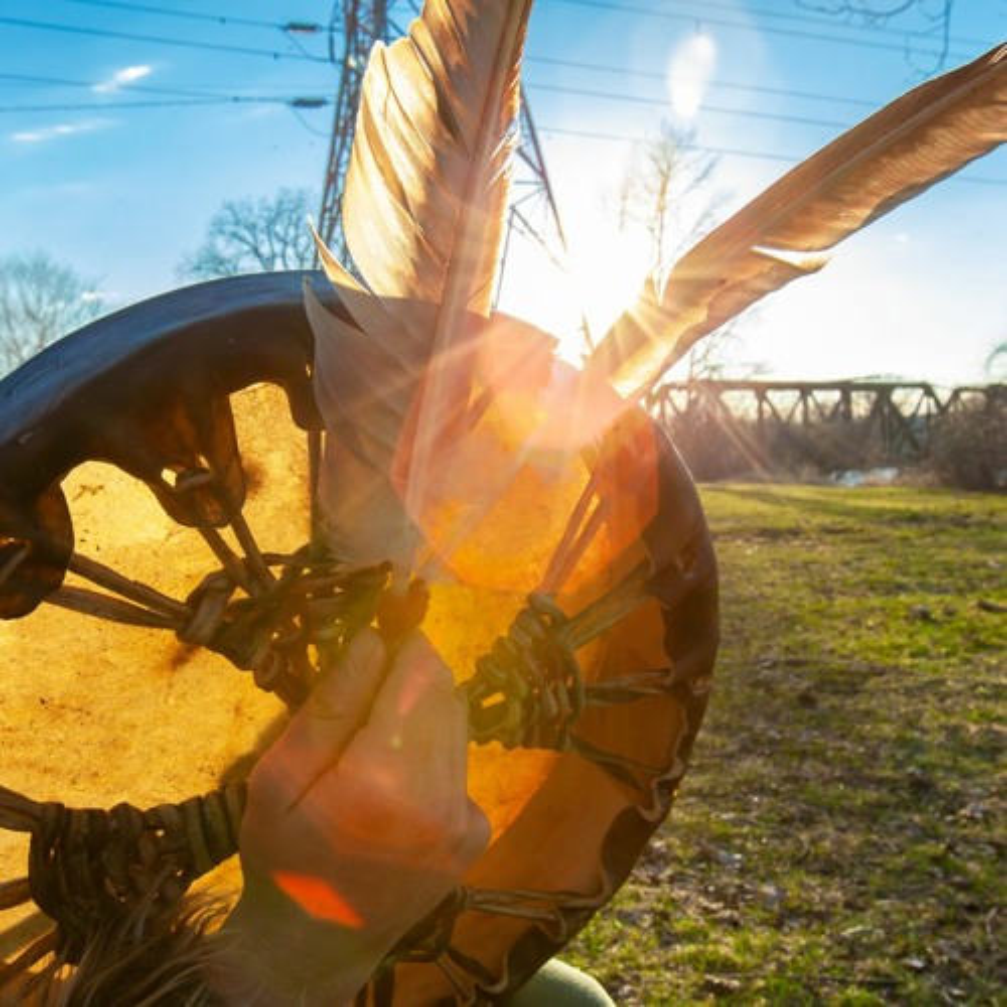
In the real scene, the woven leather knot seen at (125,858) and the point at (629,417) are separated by 26.0 centimetres, point to point.
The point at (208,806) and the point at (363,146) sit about 26.3 centimetres from each other.
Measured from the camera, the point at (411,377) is 60.0 centimetres away.
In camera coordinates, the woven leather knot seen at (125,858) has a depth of 61.7 centimetres.
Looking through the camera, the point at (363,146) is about 64.3 centimetres away.
